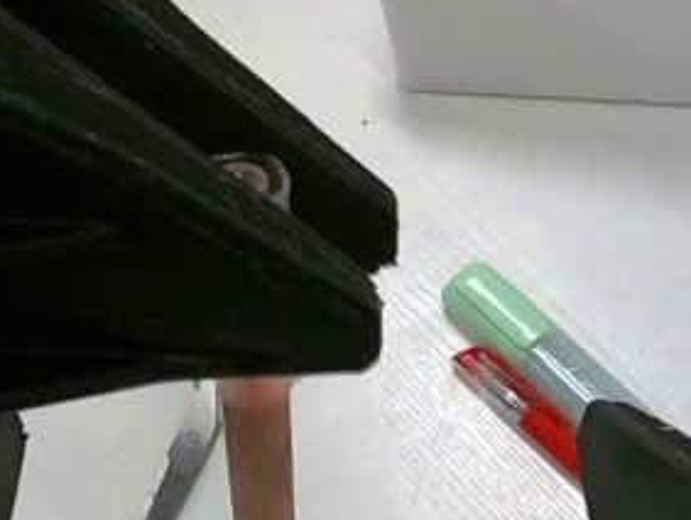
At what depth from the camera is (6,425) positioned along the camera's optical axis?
0.14 m

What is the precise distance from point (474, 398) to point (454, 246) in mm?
70

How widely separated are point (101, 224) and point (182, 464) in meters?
0.27

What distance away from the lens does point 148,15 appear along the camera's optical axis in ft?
0.40

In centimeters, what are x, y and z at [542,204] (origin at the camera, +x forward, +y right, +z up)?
(40.8, 8.2, 2.3)

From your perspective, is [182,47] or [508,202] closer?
[182,47]

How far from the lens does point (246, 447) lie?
0.15 m

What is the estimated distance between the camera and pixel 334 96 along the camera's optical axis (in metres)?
0.46

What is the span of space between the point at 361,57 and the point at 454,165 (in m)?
0.08

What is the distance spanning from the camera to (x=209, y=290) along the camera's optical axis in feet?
0.38

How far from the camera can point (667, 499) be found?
0.12 metres

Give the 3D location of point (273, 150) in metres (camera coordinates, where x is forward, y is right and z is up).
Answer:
(0.128, -0.010, 0.014)

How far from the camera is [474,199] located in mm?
415

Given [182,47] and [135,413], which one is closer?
[182,47]

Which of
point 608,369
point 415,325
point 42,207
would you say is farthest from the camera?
point 415,325

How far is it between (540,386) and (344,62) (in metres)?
0.20

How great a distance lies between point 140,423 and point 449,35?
206 mm

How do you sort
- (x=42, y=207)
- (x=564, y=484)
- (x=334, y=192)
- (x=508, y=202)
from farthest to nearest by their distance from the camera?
(x=508, y=202) > (x=564, y=484) > (x=334, y=192) > (x=42, y=207)

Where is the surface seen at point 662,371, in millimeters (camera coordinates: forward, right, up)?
(358, 115, -41)

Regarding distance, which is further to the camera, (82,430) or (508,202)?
(508,202)

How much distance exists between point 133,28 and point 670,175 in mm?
327

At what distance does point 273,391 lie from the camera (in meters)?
0.14

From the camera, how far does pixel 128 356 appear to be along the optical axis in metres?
0.12
